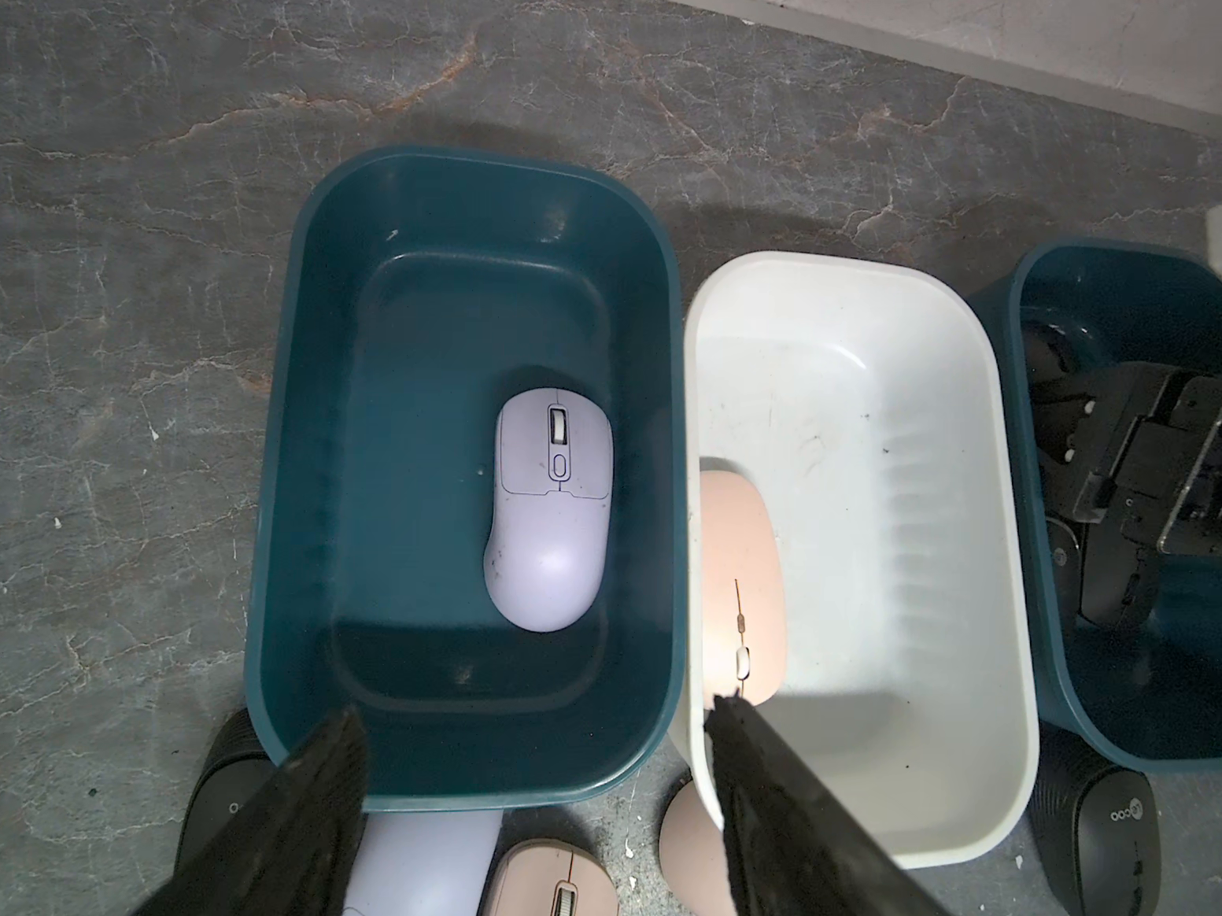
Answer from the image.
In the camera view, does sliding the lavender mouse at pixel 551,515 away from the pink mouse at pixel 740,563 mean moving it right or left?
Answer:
left
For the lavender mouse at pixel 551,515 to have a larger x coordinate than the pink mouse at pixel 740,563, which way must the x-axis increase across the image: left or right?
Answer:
left
